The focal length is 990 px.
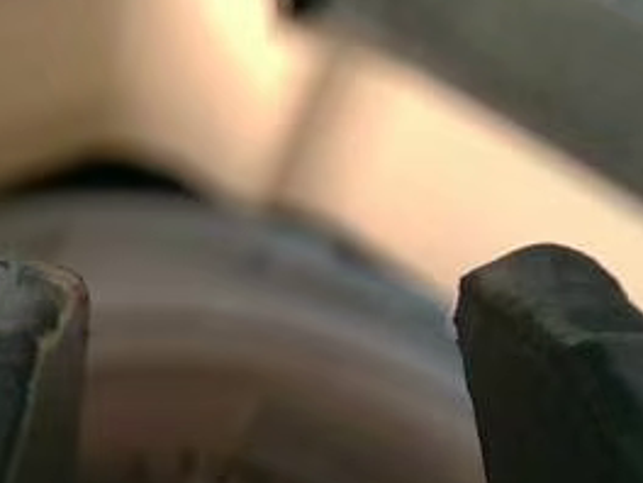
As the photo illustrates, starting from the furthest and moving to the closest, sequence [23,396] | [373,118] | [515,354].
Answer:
[373,118] → [515,354] → [23,396]

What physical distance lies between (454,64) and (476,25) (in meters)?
0.015

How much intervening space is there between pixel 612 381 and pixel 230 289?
0.334 m

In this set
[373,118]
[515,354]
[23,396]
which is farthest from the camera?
[373,118]

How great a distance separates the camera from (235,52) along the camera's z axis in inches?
13.90

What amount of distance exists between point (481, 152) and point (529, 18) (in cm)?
4.8

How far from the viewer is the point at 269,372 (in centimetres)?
41.5

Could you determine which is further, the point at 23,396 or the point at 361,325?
the point at 361,325

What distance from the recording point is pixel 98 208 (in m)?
0.386

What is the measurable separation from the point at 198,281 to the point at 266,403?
0.063 metres

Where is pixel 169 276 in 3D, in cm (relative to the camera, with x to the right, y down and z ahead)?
(-6.1, 1.4, 39.3)

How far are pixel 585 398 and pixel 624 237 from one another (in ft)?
0.920

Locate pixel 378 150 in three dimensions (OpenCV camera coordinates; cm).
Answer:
(2.0, -3.3, 36.1)

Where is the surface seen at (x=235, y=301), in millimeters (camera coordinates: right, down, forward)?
(-36, 24, 403)

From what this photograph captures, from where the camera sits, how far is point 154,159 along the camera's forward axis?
0.380m

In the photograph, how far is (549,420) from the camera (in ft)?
0.263

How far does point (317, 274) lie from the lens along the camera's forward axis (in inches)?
15.61

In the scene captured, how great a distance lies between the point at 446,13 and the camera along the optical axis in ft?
1.105

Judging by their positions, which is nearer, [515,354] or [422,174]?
[515,354]

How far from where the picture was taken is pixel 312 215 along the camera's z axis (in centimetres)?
37.9

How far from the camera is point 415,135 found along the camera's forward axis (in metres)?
0.356

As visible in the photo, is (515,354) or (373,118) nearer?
(515,354)

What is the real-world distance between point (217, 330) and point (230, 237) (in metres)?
0.038
